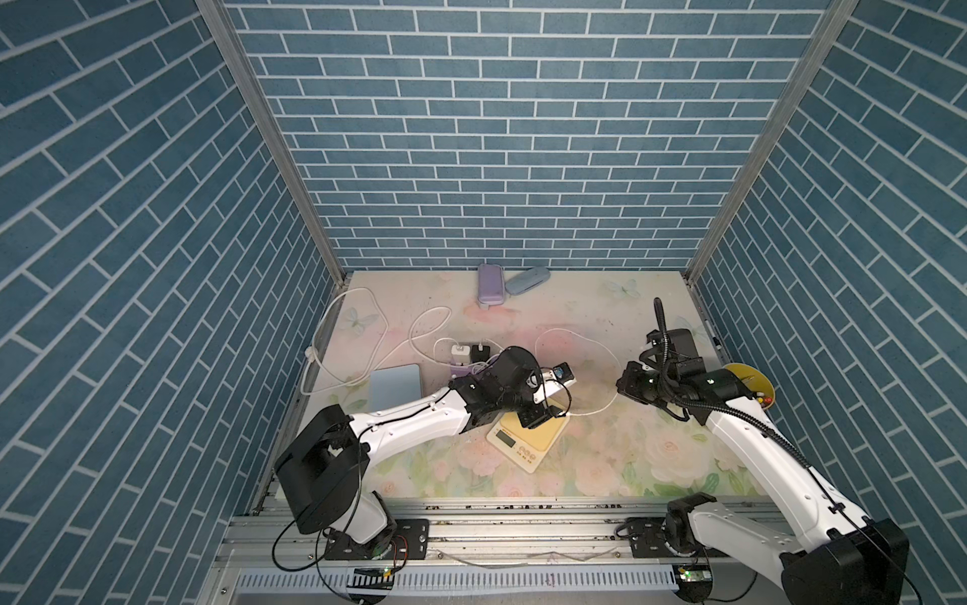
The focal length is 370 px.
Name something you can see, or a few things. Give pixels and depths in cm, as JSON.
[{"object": "white charger adapter", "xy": [462, 354], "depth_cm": 94.0}, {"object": "black charger adapter", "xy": [478, 356], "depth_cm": 95.0}, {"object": "grey blue case", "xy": [533, 278], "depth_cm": 119.8}, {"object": "purple case", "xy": [491, 285], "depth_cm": 117.6}, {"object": "power strip white cord", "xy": [377, 359], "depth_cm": 101.7}]
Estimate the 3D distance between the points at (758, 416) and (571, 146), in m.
0.721
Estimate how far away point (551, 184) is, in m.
1.010
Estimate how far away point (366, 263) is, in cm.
123.7
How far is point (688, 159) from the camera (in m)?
0.964
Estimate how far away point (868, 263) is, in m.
0.672
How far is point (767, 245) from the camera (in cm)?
92.5
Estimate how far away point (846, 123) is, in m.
0.720
